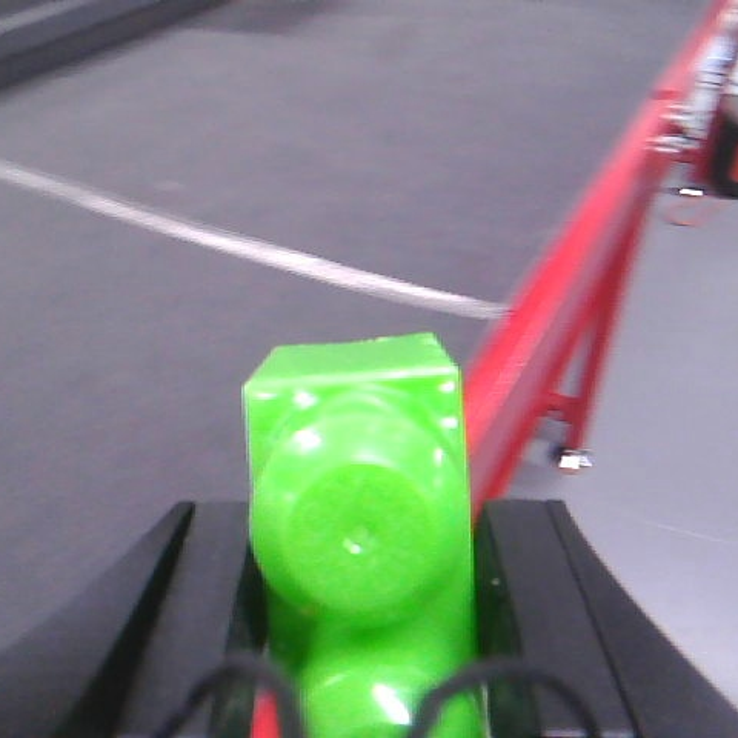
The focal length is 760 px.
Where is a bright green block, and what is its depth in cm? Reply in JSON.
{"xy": [360, 523], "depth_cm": 9.7}
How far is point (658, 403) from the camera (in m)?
1.747
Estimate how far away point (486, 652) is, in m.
0.106
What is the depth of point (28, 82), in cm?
122.9
